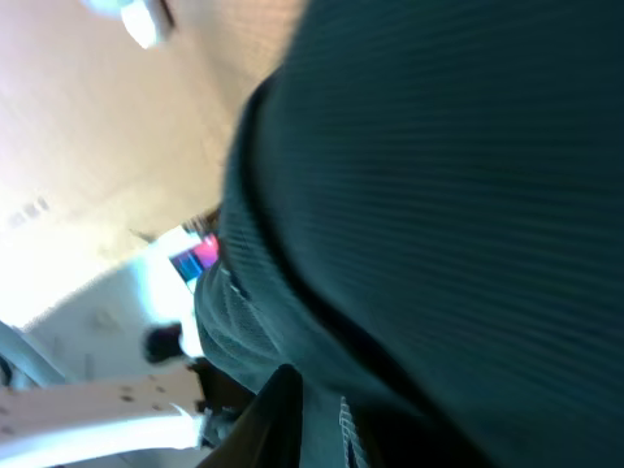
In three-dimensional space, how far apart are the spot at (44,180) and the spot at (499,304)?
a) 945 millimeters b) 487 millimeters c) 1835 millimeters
a
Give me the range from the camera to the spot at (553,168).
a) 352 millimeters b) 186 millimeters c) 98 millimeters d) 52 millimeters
d
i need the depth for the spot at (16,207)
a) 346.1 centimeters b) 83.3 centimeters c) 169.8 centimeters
b
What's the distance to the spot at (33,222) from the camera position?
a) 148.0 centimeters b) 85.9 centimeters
b
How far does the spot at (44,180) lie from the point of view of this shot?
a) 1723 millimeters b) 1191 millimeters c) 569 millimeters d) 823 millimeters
d
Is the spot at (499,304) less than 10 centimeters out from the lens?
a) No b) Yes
b
